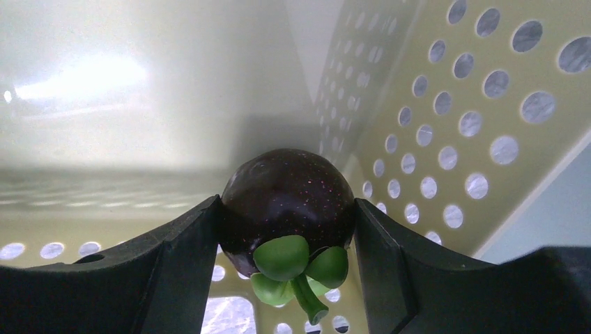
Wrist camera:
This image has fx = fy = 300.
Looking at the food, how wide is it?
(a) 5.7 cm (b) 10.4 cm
a

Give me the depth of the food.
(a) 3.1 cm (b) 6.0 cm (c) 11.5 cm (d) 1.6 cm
c

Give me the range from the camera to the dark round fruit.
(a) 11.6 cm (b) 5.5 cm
a

